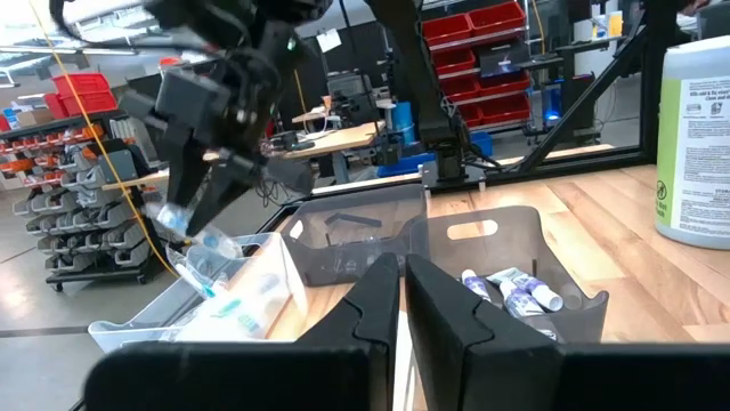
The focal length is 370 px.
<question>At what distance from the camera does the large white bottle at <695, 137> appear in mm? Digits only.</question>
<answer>376</answer>
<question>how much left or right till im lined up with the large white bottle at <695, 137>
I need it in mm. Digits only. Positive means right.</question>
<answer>326</answer>
